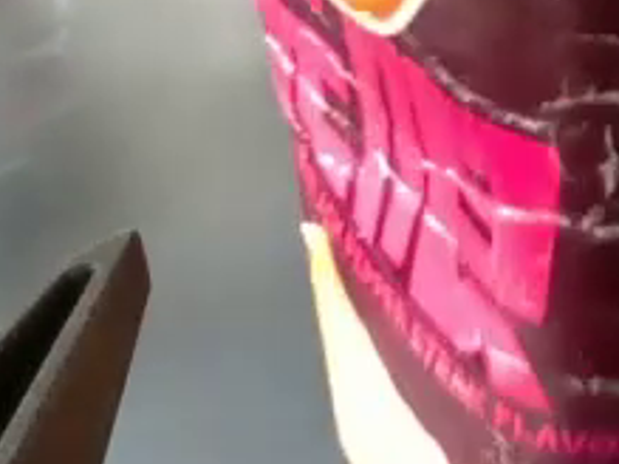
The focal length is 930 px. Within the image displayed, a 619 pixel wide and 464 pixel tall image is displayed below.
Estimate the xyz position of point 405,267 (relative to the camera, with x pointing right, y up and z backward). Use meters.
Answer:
(0.008, -0.003, -0.073)

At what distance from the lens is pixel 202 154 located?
299 millimetres

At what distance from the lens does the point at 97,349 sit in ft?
0.351

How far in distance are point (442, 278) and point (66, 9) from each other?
345mm

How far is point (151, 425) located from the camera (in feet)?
0.738

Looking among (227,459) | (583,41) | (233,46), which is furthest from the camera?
(233,46)

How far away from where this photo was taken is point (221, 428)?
0.220m

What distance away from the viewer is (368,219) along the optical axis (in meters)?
0.074

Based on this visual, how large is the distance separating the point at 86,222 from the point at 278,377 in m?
0.090

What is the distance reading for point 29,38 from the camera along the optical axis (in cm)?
37.4

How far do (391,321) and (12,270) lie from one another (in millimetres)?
216

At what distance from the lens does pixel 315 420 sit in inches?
8.47

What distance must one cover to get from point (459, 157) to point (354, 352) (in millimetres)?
36

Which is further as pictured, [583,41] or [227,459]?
[227,459]

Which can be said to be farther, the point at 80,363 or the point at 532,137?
the point at 80,363

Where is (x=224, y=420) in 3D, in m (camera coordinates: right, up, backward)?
(-0.019, -0.045, -0.221)

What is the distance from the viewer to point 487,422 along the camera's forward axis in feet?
0.247

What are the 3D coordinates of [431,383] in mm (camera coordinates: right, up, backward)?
(11, -13, -78)

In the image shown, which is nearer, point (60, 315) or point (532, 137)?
point (532, 137)

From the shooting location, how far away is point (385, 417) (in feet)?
0.297

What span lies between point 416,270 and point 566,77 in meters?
0.024

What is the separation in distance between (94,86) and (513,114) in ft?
0.988

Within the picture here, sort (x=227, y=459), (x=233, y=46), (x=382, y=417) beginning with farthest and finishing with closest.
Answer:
(x=233, y=46) → (x=227, y=459) → (x=382, y=417)
